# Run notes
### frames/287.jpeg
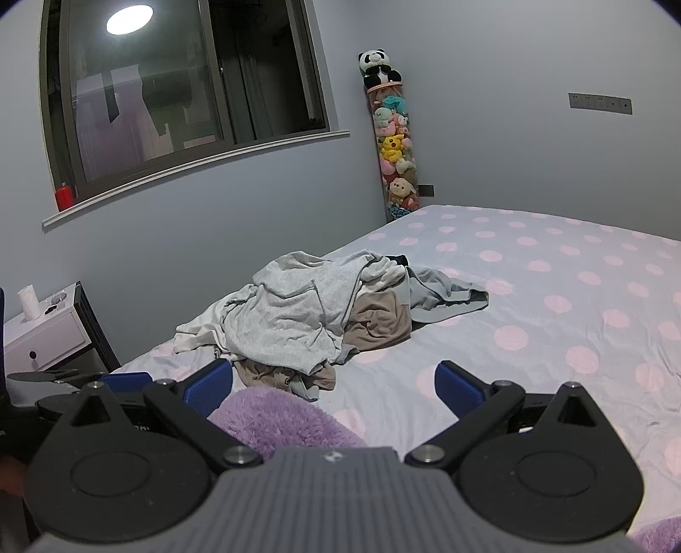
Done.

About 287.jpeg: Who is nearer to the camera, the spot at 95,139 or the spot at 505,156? The spot at 95,139
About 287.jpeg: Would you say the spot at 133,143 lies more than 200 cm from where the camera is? No
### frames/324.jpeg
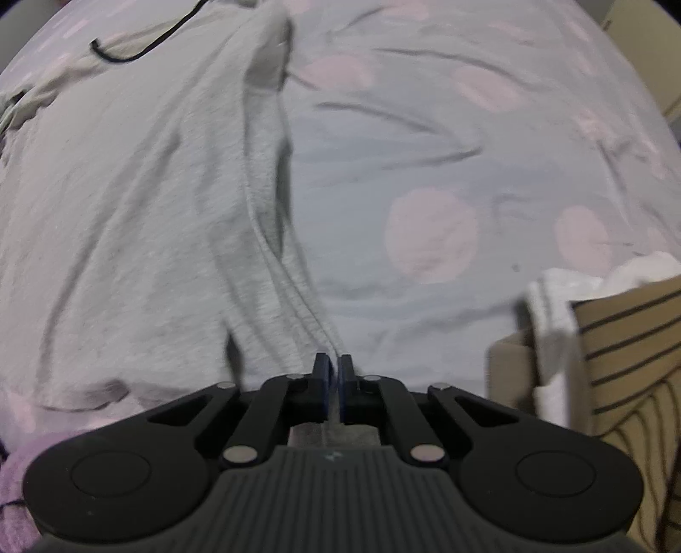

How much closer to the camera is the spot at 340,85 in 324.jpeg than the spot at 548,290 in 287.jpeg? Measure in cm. 35 cm
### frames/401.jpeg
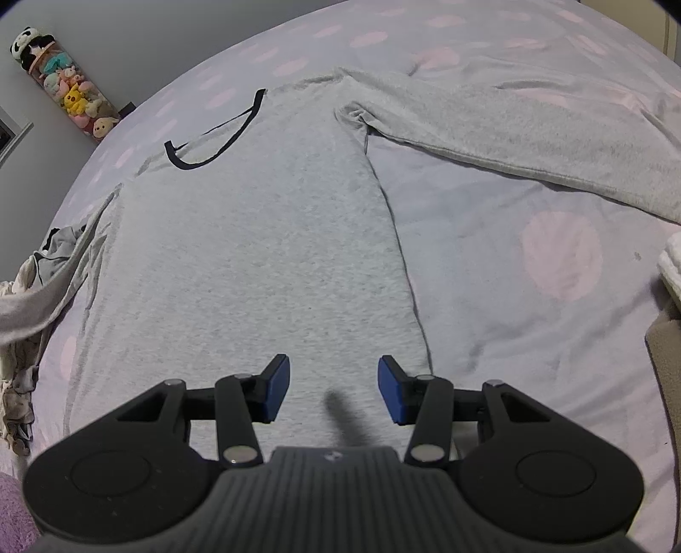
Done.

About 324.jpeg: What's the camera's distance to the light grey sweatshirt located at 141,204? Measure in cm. 21 cm
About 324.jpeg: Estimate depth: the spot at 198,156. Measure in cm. 22 cm
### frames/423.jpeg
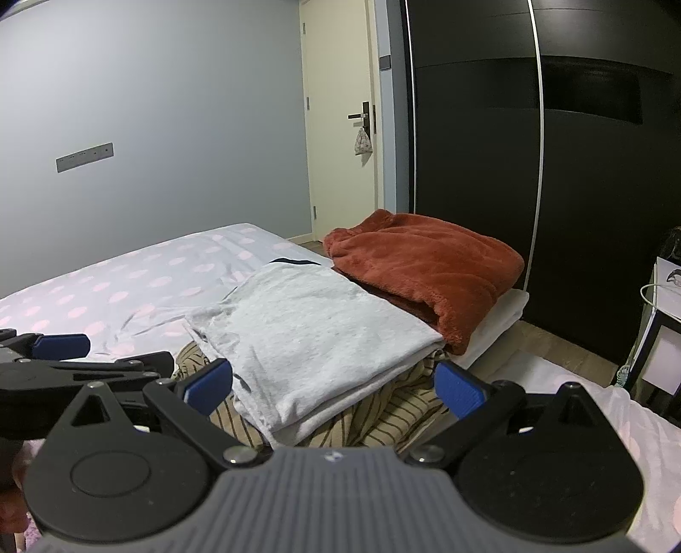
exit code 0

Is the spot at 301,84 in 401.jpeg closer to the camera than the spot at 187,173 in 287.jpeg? Yes
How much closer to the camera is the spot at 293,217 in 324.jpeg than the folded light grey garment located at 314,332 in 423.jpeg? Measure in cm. 13 cm
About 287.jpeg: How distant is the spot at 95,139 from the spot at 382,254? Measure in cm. 146 cm
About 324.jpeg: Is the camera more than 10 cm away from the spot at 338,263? Yes
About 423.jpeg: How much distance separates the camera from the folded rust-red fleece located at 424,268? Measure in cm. 40 cm
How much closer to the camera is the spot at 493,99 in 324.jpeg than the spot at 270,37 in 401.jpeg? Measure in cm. 35 cm
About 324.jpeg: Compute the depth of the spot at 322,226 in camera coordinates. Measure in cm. 22 cm
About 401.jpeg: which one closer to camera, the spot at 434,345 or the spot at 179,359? The spot at 434,345
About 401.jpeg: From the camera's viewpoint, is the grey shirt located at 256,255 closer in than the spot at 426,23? Yes
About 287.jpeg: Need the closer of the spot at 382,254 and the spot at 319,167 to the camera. The spot at 382,254
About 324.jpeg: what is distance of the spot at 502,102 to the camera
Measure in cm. 24 cm
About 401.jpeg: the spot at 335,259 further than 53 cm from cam No
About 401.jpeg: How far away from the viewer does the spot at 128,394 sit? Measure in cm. 25 cm
